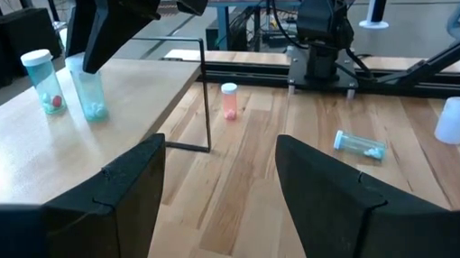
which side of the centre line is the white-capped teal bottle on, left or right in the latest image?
left
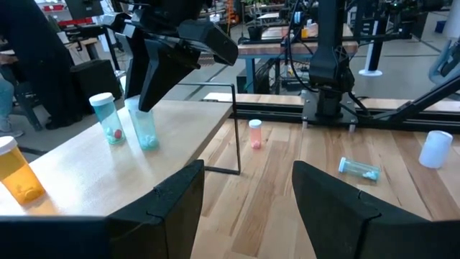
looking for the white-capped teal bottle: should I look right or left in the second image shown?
left
